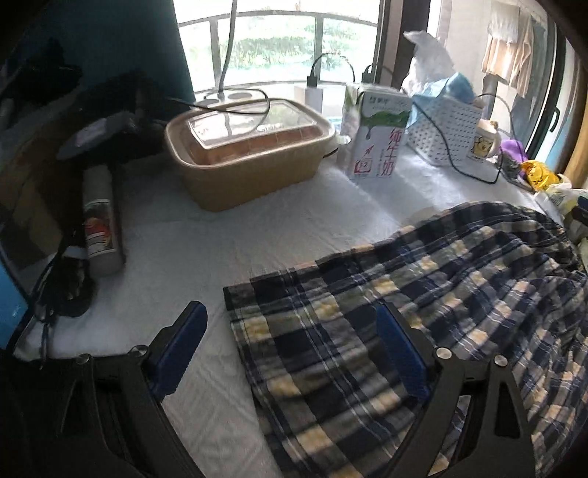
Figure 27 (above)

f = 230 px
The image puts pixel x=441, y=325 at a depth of 5.2 inches.
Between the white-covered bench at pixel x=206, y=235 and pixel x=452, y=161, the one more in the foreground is the white-covered bench at pixel x=206, y=235.
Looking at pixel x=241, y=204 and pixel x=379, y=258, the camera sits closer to pixel x=379, y=258.
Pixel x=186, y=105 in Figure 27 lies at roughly 8.5 inches from the camera.
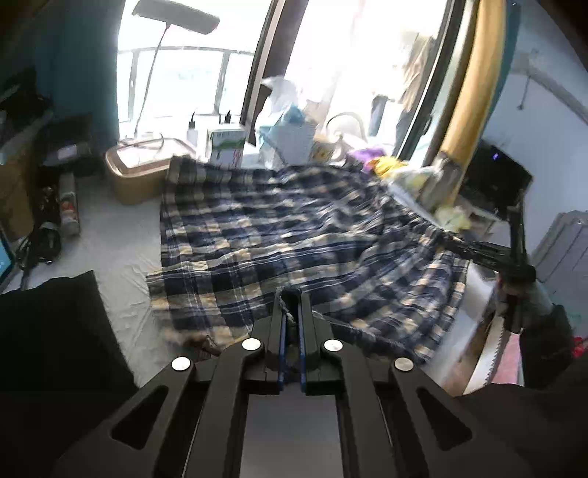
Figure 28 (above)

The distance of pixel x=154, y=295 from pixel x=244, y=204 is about 8.3 inches.
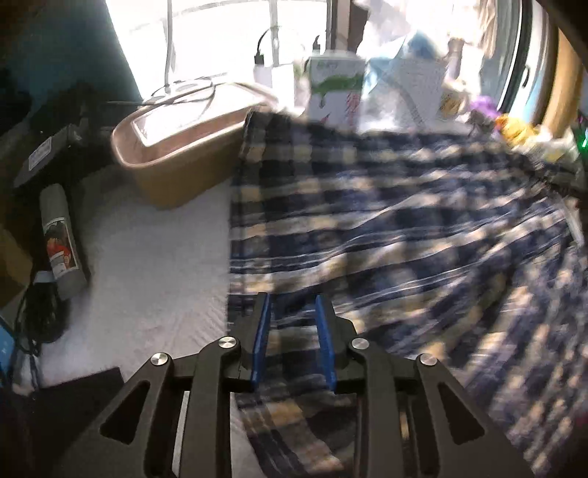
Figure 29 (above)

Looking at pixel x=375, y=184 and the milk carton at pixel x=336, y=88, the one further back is pixel x=375, y=184.
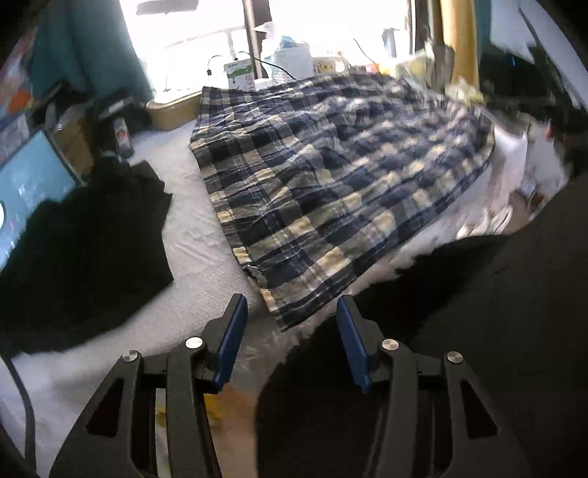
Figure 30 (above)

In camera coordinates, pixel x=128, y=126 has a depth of 13.3 inches.
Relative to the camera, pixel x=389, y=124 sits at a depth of 10.0 inches.
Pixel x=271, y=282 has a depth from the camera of 5.3 inches.
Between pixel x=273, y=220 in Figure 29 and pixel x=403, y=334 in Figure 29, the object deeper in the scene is pixel x=273, y=220 in Figure 29.
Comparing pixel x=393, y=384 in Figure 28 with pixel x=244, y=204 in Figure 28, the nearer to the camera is pixel x=393, y=384 in Figure 28.
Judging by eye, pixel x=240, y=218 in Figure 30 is 6.8 inches from the camera.
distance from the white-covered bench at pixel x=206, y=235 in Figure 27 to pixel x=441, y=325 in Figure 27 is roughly 8.0 inches
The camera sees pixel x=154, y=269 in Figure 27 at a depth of 6.3 inches.
